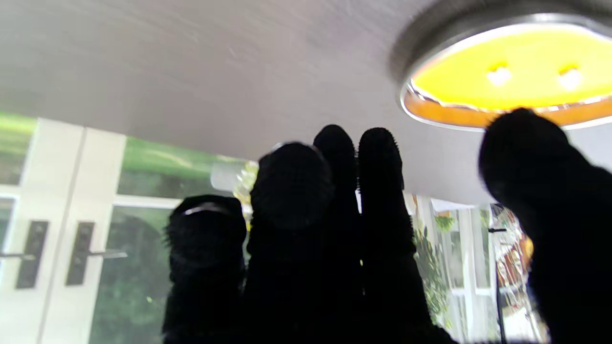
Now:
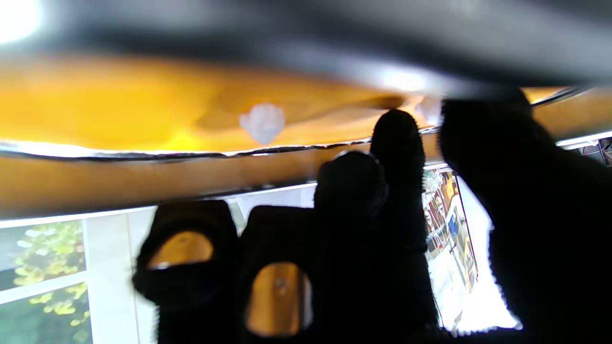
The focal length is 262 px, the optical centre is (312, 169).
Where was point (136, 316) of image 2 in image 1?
hidden
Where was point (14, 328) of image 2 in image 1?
hidden
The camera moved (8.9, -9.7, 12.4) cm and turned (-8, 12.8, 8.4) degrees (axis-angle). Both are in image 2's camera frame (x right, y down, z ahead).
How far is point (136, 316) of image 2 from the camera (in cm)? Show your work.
Same point in image 1: hidden, so can't triangulate
Estimated depth ~ 34.1 cm
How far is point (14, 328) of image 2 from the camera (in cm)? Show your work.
Same point in image 1: hidden, so can't triangulate
Estimated depth ~ 26.3 cm
